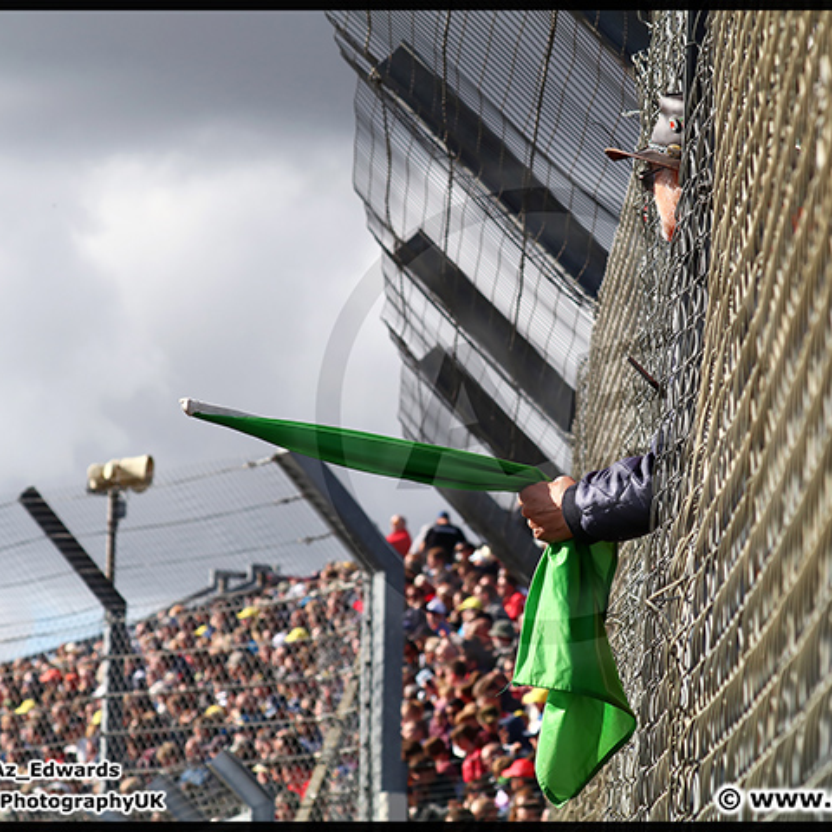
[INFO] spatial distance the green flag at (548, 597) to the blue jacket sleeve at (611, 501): 0.19 m
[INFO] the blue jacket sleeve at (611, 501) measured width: 0.17 m
